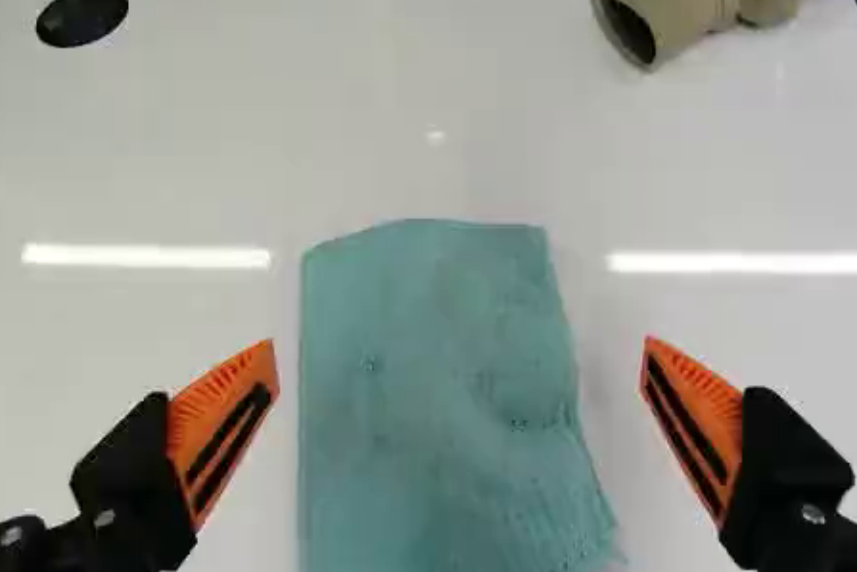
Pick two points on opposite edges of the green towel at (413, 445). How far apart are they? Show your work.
Physical span ≈ 16.1 cm
Edge pixels: (299, 451), (580, 437)
Span in pixels = √((580 − 299)² + (451 − 437)²) = 281 px
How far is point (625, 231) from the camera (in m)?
0.336
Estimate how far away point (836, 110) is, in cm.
38.3
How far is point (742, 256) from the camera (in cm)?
32.6
